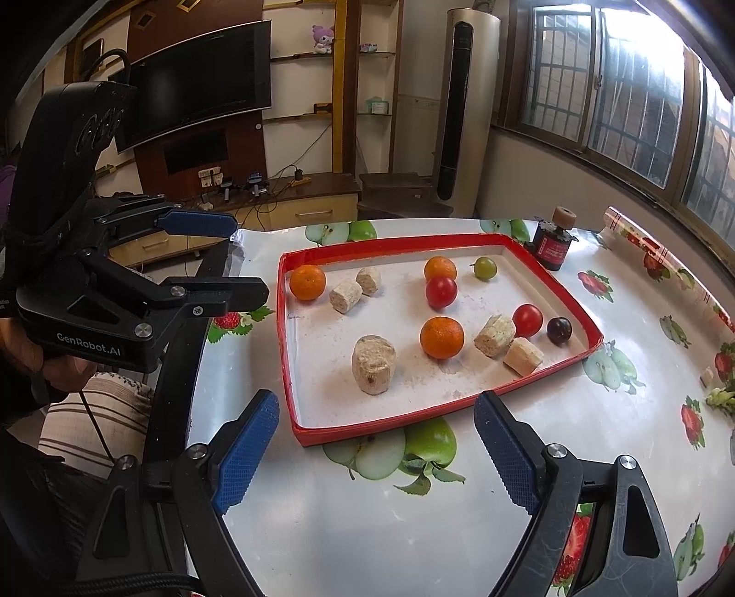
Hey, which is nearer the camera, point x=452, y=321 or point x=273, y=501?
point x=273, y=501
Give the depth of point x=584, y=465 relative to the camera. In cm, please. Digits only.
6.1
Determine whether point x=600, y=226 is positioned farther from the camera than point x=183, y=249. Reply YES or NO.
NO
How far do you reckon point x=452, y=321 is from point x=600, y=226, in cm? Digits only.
145.7
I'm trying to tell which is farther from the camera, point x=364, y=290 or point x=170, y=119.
point x=170, y=119
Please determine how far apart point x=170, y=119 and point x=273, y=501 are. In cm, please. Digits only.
217.7
